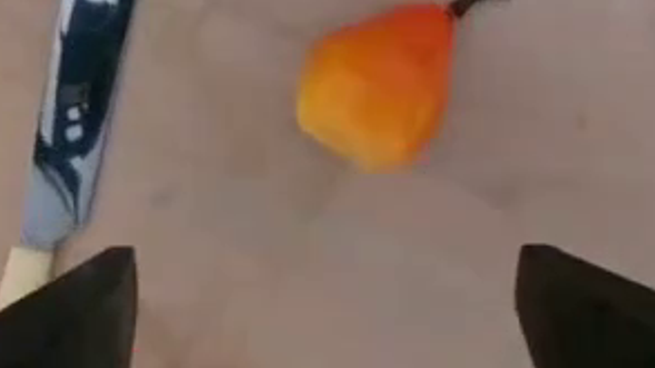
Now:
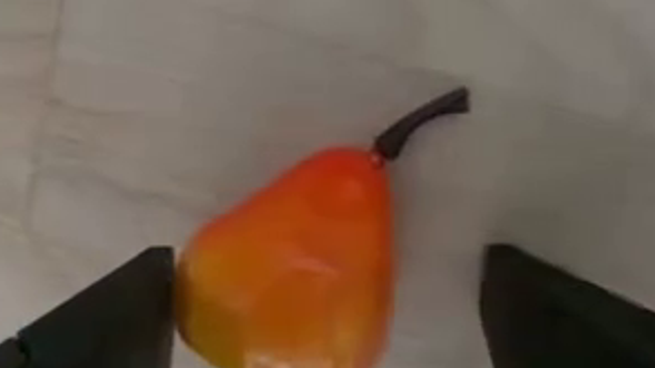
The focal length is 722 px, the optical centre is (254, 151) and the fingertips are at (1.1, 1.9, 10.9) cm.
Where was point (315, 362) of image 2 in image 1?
[387, 141]
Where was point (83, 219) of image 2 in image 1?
[238, 43]
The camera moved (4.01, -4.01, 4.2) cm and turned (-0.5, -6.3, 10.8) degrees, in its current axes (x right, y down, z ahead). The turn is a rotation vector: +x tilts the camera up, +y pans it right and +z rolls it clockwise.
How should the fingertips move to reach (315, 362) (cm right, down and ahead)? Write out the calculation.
Same point in image 1: (387, 141)
Lens distortion: small
Without the rotation = (387, 141) rotated by (0.5, 6.3, -10.8) degrees = (466, 101)
Disparity in y = 101 - 362 = -261 px
Pixels from centre = 101 - 151 = -50 px
Depth = (focal length * move down - pixels from centre * move ahead) / disparity = (722 * (-4.01) - (-50) * 4.2) / (-261) = (-2895.22 - (-210)) / (-261) = -2685.22 / (-261) = 10.3 cm
Right of the camera = (x - centre x) * depth / focal length = (315 - 254) * 10.3 / 722 = 0.9 cm
Down from the camera = (y - centre y) * depth / focal length = (362 - 151) * 10.3 / 722 = 3.0 cm
Offset = (right, down, depth) - fingertips = (0.9, 3.0, 10.3) - (1.1, 1.9, 10.9) = (-0.2, 1.1, -0.6) cm
Is that point where the fingertips would close? yes
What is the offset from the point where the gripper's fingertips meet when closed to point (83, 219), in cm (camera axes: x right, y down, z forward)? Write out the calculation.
Same point in image 1: (238, 43)
Lens distortion: small
Without the rotation = (238, 43) rotated by (0.5, 6.3, -10.8) degrees = (296, 34)
Disparity in x = 296 - 83 = 213 px
Pixels from centre = 296 - 254 = 42 px
Depth = (focal length * move right - pixels from centre * move ahead) / disparity = (722 * 4.01 - 42 * 4.2) / 213 = (2895.22 - 176.4) / 213 = 2718.82 / 213 = 12.8 cm
Right of the camera = (x - centre x) * depth / focal length = (83 - 254) * 12.8 / 722 = -3.0 cm
Down from the camera = (y - centre y) * depth / focal length = (219 - 151) * 12.8 / 722 = 1.2 cm
Offset = (right, down, depth) - fingertips = (-3.0, 1.2, 12.8) - (1.1, 1.9, 10.9) = (-4.1, -0.7, 1.9) cm
Is that point where the fingertips would close? no
